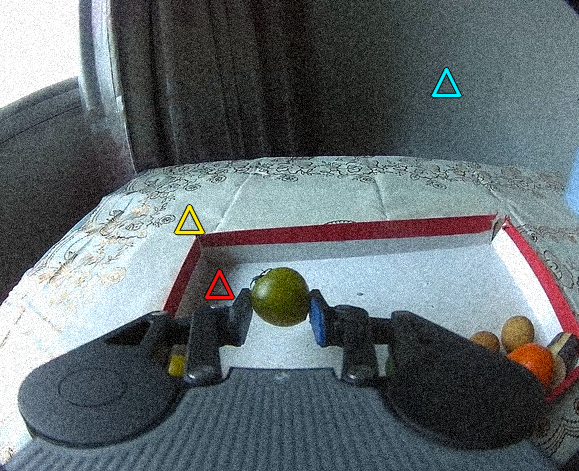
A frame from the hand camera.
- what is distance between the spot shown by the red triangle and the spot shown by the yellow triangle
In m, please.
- about 0.145 m
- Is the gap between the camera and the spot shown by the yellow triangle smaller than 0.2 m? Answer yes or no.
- no
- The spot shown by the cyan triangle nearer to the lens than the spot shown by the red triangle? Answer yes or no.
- no
